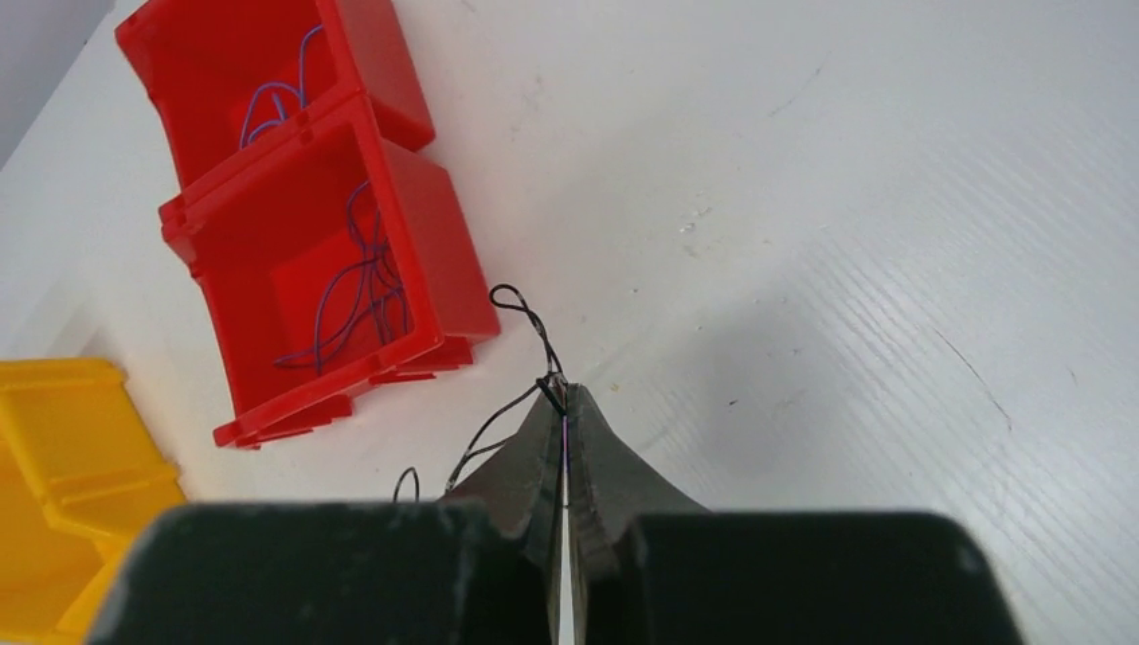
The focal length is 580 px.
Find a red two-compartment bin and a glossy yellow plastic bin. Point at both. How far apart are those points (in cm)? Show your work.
Red two-compartment bin: pixel (266, 238), depth ≈ 33.6 cm
Glossy yellow plastic bin: pixel (89, 480), depth ≈ 35.6 cm
Gap across the image ≈ 19.0 cm
Depth gap = 35.6 − 33.6 = 2.0 cm
Total distance = √(gap across the image² + depth gap²) = √(19.0² + 2.0²) = 19.1 cm
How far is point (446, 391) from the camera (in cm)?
33.1
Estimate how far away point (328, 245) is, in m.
0.36
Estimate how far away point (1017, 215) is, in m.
0.24
